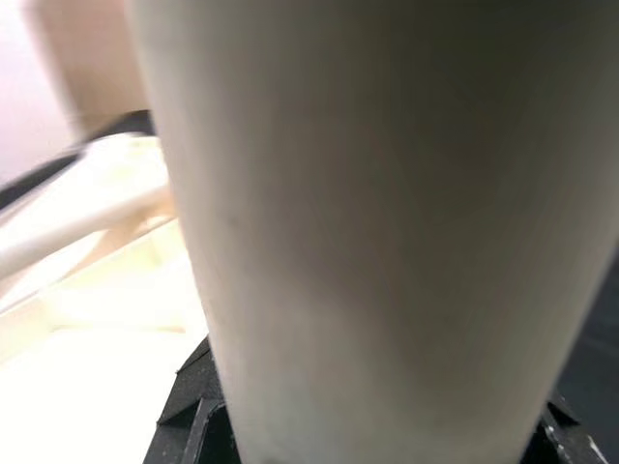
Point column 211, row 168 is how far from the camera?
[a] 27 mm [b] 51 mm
b
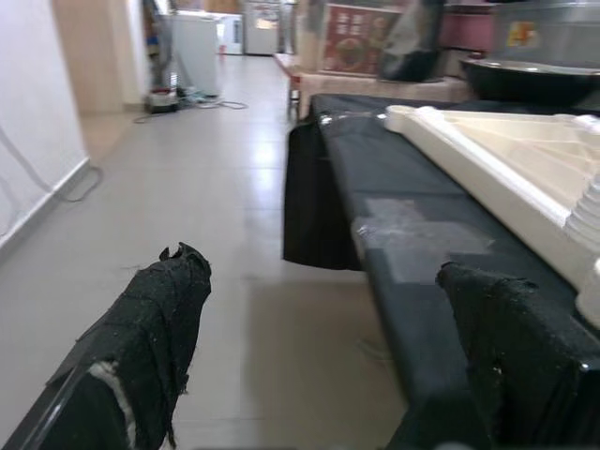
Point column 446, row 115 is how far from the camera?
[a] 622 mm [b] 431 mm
a
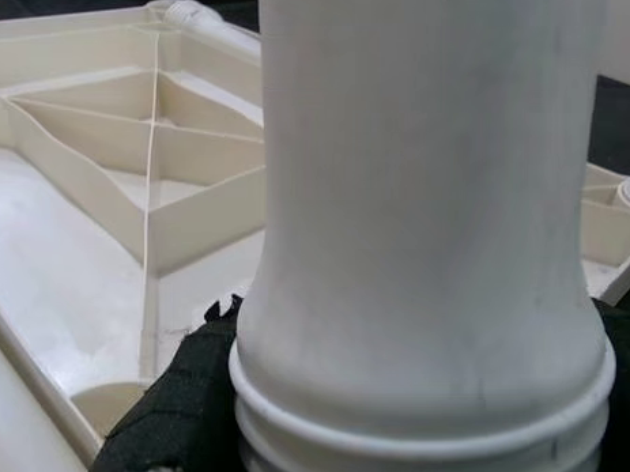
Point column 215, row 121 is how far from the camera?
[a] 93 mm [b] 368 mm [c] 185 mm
b
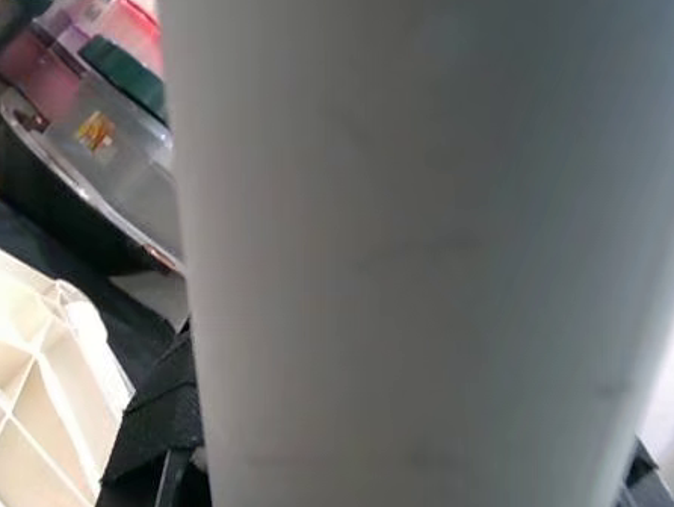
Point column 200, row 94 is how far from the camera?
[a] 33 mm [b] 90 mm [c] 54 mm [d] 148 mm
c
